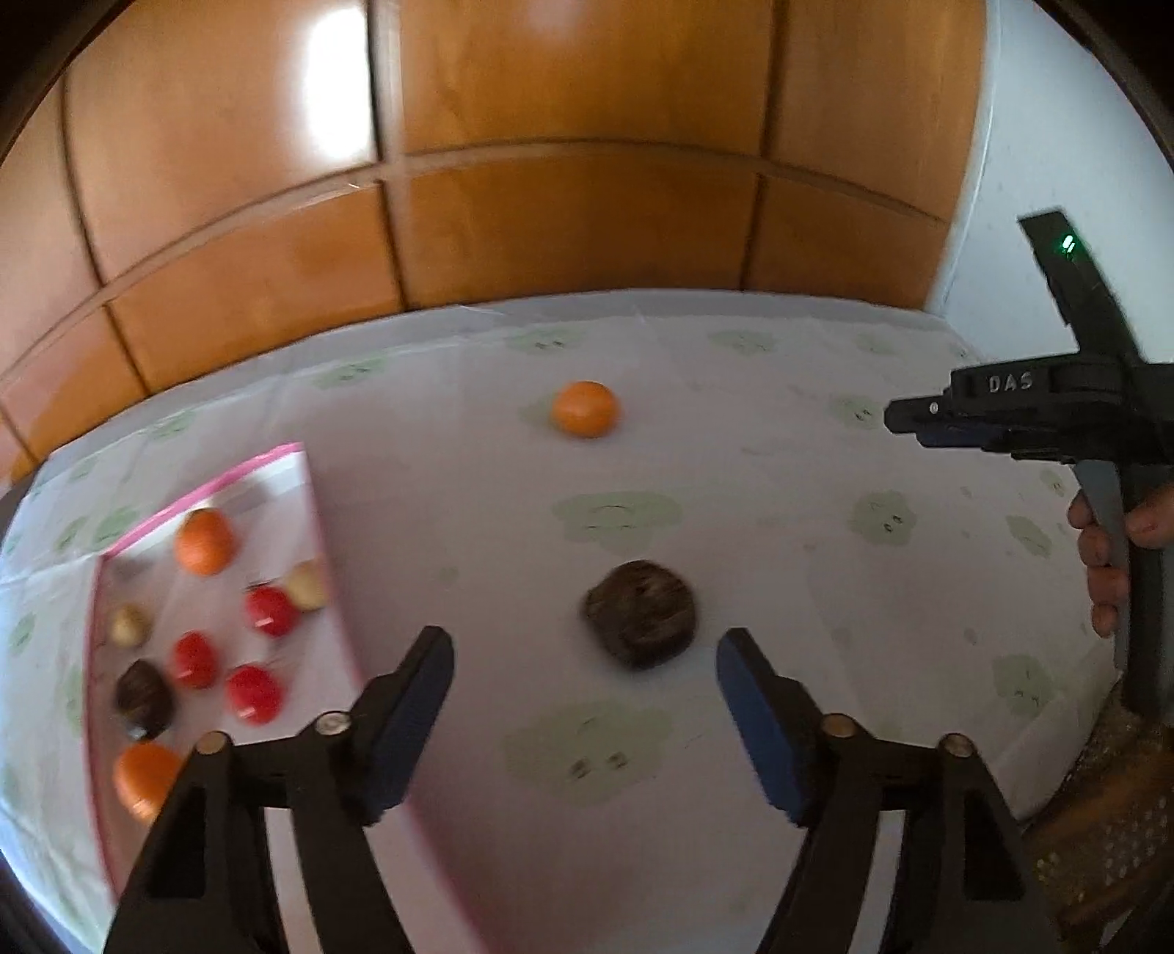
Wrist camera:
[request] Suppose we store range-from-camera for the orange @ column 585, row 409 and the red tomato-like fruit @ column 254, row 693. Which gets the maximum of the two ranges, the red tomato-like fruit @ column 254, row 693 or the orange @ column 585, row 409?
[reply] The orange.
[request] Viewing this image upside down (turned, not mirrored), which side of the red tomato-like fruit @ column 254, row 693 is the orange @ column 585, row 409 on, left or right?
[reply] Left.
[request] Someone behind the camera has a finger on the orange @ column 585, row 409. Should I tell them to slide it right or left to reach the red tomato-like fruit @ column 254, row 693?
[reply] Left.
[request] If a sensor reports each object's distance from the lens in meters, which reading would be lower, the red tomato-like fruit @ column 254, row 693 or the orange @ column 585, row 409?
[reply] The red tomato-like fruit.
